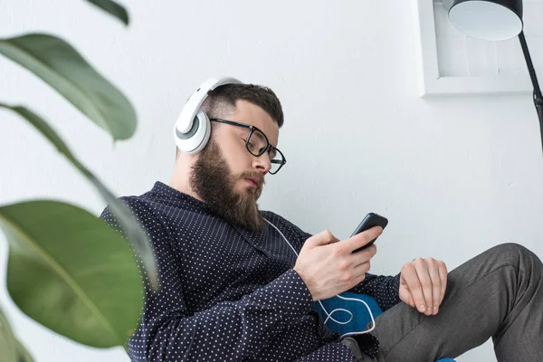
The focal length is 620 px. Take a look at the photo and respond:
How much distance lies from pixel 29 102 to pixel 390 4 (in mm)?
1035

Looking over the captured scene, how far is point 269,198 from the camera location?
1.63 metres

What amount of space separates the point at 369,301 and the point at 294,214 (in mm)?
343

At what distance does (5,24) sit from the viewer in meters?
1.47

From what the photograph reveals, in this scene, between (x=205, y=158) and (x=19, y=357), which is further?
(x=205, y=158)

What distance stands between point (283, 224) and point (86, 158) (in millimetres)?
503

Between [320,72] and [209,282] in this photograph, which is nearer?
[209,282]

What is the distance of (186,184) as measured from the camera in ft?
4.56

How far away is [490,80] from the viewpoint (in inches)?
70.9

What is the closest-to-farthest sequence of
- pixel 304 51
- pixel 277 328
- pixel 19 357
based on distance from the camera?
1. pixel 19 357
2. pixel 277 328
3. pixel 304 51

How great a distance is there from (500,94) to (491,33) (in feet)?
0.96

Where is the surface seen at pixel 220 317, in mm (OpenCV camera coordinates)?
(-84, 223, 1015)

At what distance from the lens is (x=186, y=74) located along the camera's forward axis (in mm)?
1587

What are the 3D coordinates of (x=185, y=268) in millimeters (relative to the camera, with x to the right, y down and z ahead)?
(-159, 163, 1151)

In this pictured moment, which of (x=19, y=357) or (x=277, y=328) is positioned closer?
(x=19, y=357)

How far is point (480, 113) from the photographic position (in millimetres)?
1821

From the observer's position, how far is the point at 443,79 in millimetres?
1767

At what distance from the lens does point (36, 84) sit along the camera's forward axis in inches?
58.2

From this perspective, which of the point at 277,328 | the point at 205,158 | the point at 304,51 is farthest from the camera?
the point at 304,51

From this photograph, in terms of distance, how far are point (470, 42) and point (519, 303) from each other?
90 cm

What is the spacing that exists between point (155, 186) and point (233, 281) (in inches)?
11.6

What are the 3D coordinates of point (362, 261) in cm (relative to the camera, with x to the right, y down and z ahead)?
(16, 14, 108)
